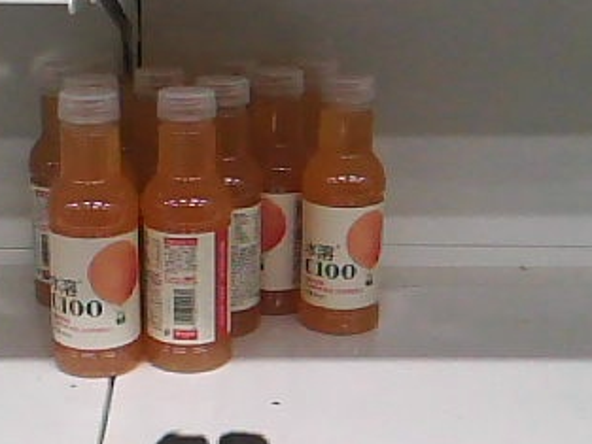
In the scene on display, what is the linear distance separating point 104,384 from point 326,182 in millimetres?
221

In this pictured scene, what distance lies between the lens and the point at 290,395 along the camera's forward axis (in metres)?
0.633

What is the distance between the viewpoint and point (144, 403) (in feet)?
2.014

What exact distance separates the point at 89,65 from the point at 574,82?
1.392 ft

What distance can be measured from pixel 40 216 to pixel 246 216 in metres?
0.173

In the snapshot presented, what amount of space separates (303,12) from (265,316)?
0.266 metres

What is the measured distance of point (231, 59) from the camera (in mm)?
829

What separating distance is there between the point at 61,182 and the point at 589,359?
0.403 meters

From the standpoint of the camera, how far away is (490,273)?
879mm

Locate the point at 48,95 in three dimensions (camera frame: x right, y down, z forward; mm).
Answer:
(-192, -98, 719)

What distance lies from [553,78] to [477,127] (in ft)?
0.247

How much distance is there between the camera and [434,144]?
86.4 cm

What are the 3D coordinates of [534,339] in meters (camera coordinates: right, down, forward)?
(0.183, 0.091, 0.741)

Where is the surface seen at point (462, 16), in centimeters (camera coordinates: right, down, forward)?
(14.1, -17.6, 83.2)

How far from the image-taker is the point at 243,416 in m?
0.604

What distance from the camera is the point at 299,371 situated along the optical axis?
67.0cm

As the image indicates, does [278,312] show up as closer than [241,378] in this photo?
No

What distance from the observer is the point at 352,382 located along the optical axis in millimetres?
658

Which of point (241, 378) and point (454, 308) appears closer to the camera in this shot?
point (241, 378)

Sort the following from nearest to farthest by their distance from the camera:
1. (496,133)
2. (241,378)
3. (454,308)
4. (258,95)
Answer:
(241,378), (258,95), (454,308), (496,133)

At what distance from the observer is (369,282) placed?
731 millimetres

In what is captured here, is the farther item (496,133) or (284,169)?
(496,133)

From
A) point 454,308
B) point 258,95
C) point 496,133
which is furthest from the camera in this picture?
point 496,133
